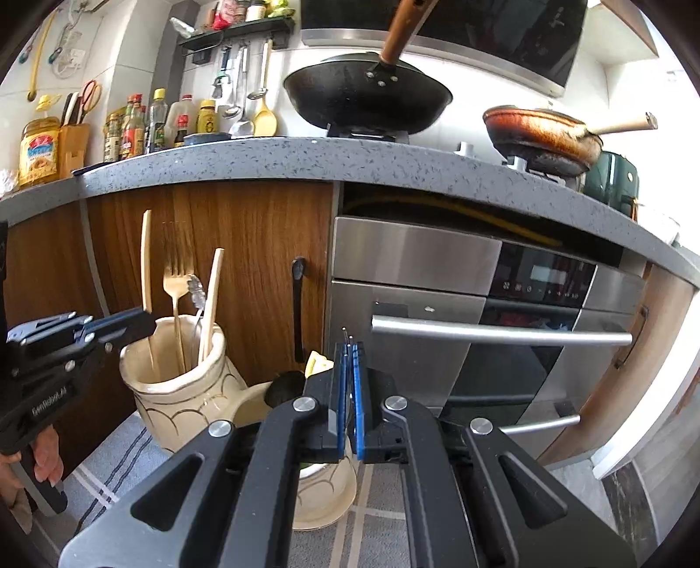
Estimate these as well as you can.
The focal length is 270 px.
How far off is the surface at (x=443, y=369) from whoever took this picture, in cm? 36.8 centimetres.
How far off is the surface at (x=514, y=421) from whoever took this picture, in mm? 420 millimetres.
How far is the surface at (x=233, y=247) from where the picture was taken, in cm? 31.5 centimetres.
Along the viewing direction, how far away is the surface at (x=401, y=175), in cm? 23.9 centimetres.
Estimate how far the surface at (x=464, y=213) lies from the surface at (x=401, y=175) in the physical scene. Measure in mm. 203 millimetres.
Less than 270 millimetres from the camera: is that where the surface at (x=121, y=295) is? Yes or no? No.
